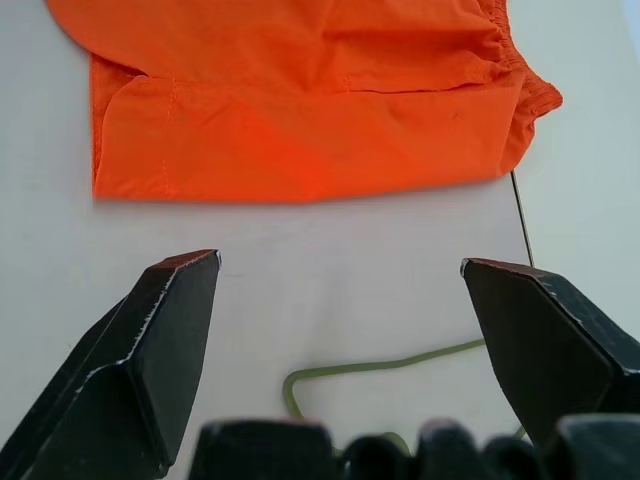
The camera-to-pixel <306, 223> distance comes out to 20 centimetres.
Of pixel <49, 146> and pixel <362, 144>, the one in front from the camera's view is pixel <49, 146>.
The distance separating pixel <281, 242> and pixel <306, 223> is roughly 2 centimetres.
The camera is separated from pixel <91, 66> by 17 centimetres.
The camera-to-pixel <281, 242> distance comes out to 19 centimetres.
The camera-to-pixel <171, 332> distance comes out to 7 centimetres.
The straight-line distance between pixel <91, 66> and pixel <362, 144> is 14 centimetres.
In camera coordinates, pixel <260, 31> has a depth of 22 centimetres.
